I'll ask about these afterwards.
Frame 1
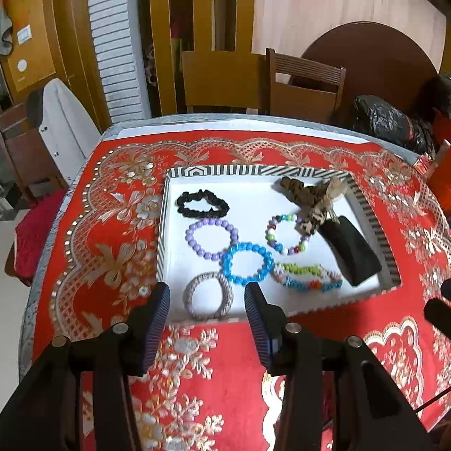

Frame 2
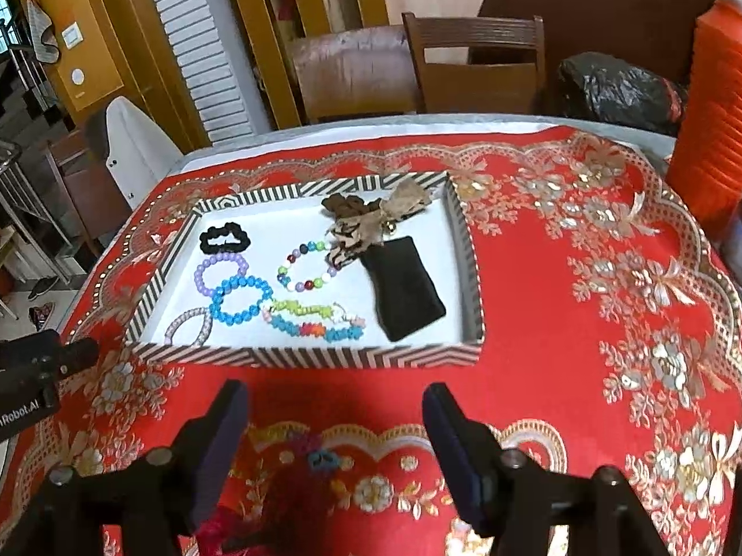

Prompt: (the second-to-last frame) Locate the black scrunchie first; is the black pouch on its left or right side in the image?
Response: right

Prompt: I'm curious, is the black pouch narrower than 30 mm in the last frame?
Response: no

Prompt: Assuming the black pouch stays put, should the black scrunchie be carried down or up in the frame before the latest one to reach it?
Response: down

